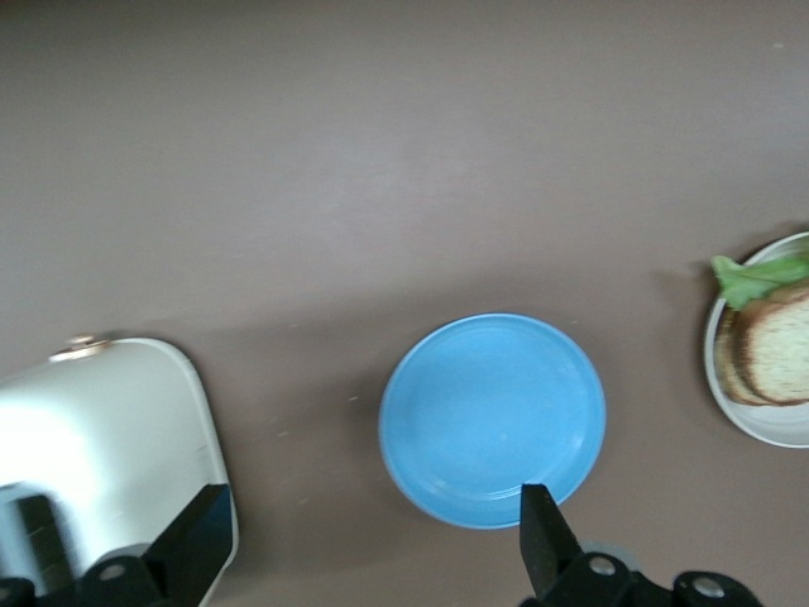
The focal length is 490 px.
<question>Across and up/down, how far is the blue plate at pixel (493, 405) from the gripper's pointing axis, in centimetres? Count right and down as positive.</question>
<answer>8.8, 5.1</answer>
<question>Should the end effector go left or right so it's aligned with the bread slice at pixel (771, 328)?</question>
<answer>right</answer>
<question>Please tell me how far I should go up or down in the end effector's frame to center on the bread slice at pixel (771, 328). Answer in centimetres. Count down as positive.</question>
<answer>-2.6</answer>
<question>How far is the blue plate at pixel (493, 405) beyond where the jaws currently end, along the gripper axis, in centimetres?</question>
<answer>28.1</answer>
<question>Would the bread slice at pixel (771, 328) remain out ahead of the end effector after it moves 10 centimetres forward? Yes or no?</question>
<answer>yes</answer>
